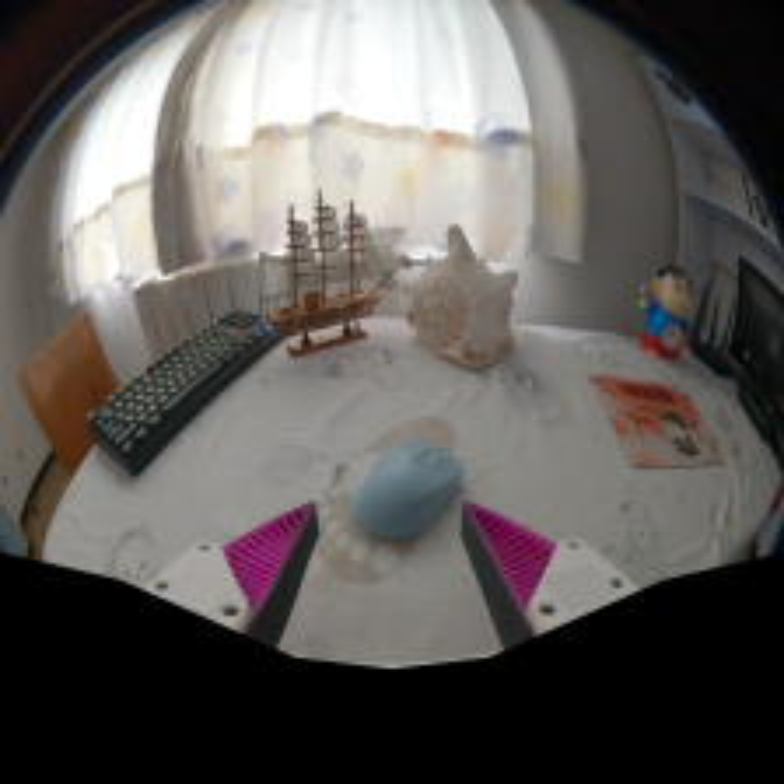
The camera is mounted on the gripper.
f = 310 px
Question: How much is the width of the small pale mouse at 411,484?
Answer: 0.058 m

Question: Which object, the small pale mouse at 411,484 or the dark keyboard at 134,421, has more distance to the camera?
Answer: the dark keyboard

